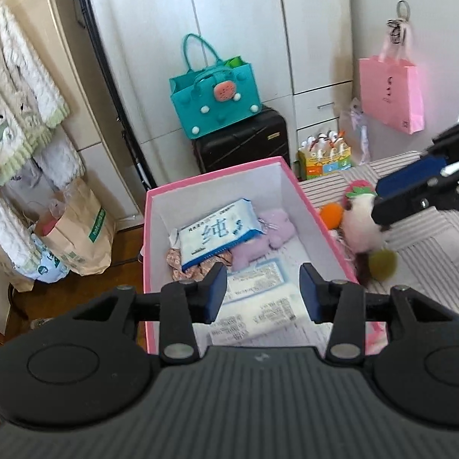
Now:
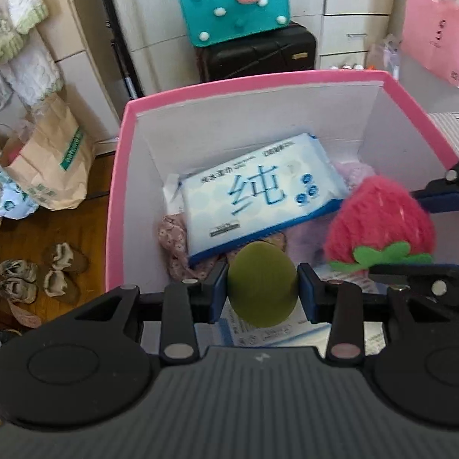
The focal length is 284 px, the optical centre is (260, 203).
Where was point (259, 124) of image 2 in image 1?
[215, 197]
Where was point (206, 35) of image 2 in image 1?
[196, 129]
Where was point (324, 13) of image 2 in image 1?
[293, 93]
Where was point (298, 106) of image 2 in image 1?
[234, 185]
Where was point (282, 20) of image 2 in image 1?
[255, 109]
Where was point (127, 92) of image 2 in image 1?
[139, 175]
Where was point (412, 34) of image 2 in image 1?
[368, 96]
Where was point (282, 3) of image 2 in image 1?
[253, 95]
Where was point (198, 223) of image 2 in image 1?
[186, 251]
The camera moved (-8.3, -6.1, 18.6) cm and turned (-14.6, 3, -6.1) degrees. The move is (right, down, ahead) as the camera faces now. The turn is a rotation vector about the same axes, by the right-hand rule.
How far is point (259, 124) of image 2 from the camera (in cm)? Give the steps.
In image 1: (215, 197)
Lens distortion: small
With the camera's turn undone = (215, 197) rotated by (14.6, -3, 6.1) degrees = (202, 116)
Disparity in x = 202 - 259 = -57 px
Pixels from centre = 202 - 260 = -58 px
Depth = (focal length * move right - pixels from centre * move ahead) / disparity = (284 * (-8.3) - (-58) * 18.6) / (-57) = (-2357.2 - (-1078.8)) / (-57) = -1278.4 / (-57) = 22.4 cm
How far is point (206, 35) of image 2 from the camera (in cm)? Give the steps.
In image 1: (196, 129)
Lens distortion: too large to triangulate
Depth by eye ~ 66.6 cm
